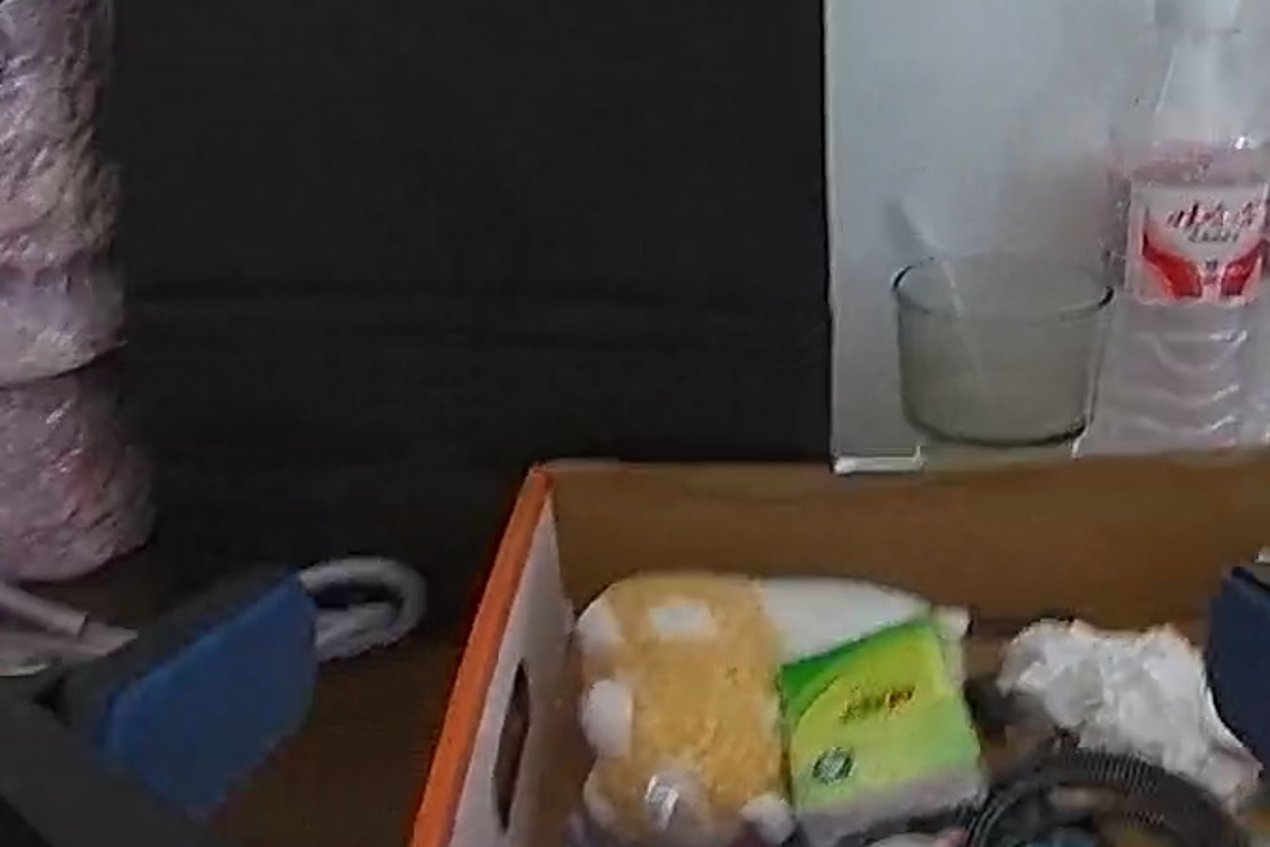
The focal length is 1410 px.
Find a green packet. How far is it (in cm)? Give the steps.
Position in the image: (879, 725)
Endpoints: (786, 759), (964, 703)
Span in the image = √((964 - 786)² + (759 - 703)²) = 187 px
Actual span ≈ 4.9 cm
Distance from the camera = focal length × actual span / span in the image = 1410 × 4.9 / 187 = 36.9 cm
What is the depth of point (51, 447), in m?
0.50
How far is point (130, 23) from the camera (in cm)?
44.8
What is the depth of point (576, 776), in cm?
40.4
